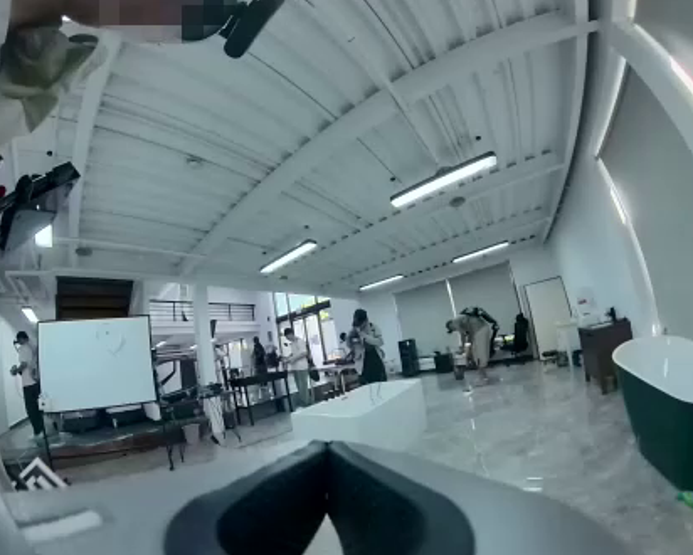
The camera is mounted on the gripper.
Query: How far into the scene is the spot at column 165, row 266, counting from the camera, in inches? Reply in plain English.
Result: The camera is separated from the spot at column 165, row 266 by 144.5in.
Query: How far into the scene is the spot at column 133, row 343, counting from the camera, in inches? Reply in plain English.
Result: The camera is separated from the spot at column 133, row 343 by 80.1in.
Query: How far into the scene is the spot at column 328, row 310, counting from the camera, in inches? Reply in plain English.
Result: The camera is separated from the spot at column 328, row 310 by 192.7in.
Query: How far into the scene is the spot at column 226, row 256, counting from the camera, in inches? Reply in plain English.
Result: The camera is separated from the spot at column 226, row 256 by 154.7in.
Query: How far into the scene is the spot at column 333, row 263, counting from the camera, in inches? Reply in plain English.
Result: The camera is separated from the spot at column 333, row 263 by 197.8in.
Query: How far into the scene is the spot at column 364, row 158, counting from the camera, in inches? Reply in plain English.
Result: The camera is separated from the spot at column 364, row 158 by 102.9in.
